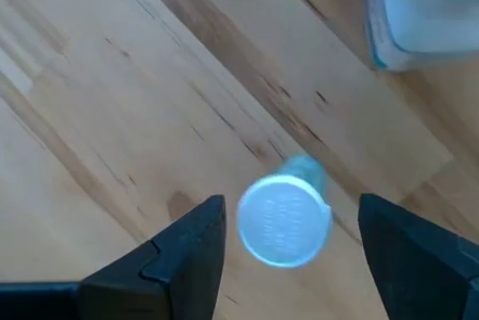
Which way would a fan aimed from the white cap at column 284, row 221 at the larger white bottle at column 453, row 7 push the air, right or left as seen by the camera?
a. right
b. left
a
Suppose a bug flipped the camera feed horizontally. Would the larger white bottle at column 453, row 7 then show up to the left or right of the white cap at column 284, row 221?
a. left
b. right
a
